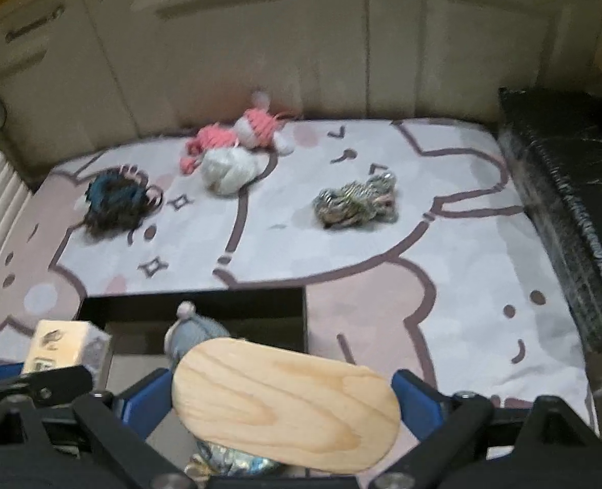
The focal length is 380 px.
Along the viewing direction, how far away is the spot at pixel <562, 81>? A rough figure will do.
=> 431 mm or so.
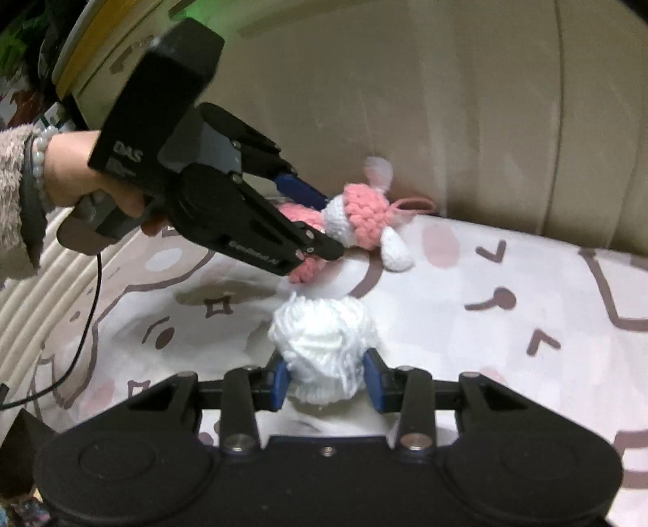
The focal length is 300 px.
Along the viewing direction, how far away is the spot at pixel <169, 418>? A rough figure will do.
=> 60 mm or so.
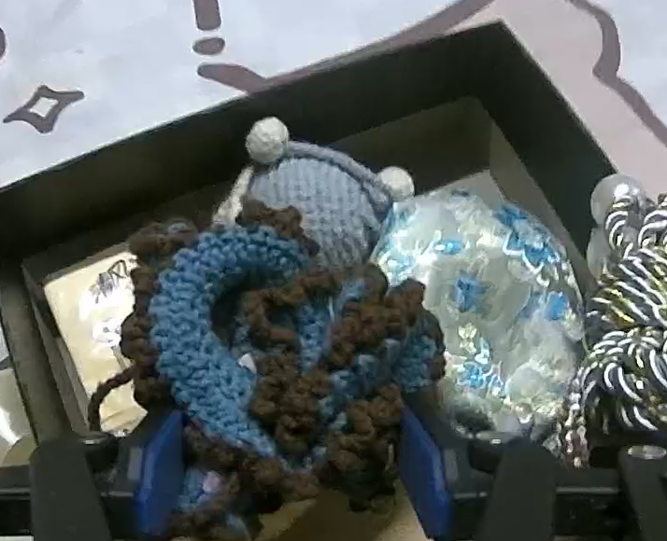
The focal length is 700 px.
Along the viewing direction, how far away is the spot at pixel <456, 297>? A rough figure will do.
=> 225 mm or so.
